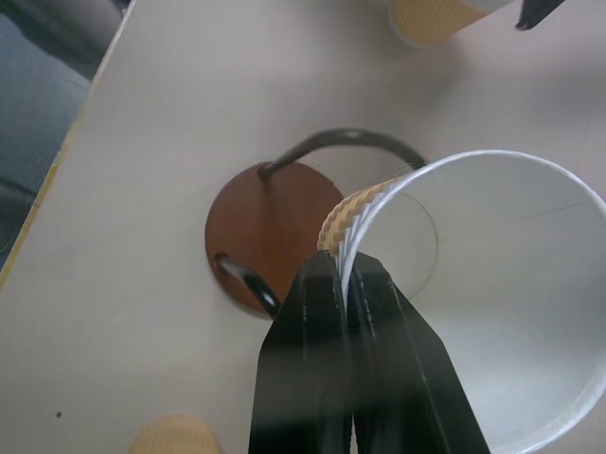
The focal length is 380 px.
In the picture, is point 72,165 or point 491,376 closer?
point 491,376

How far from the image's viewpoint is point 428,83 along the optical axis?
0.30 m

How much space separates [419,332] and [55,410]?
25.3 cm

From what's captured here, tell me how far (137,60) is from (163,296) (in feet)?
0.51

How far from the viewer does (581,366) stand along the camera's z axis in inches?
3.27

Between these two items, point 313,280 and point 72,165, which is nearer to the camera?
point 313,280

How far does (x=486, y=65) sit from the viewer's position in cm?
32.1

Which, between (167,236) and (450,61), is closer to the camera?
(167,236)

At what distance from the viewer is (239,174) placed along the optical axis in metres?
0.25

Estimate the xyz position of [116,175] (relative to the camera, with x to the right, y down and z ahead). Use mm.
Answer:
(-115, -34, 236)

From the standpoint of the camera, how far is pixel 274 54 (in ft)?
0.87

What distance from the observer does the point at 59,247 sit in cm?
22.7

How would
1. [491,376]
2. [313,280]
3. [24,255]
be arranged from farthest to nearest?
[24,255] → [491,376] → [313,280]

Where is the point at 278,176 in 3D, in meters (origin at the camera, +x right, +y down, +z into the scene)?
(-0.014, -0.036, 0.257)

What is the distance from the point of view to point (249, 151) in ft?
0.84

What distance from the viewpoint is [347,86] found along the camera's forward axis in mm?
279

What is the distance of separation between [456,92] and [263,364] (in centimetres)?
31.7

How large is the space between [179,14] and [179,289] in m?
0.18

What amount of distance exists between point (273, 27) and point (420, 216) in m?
0.20

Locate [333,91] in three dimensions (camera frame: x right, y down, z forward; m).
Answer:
(0.026, -0.101, 0.276)

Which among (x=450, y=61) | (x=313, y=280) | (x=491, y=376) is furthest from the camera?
(x=450, y=61)

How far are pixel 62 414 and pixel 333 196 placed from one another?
22.2cm

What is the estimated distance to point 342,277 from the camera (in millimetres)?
77
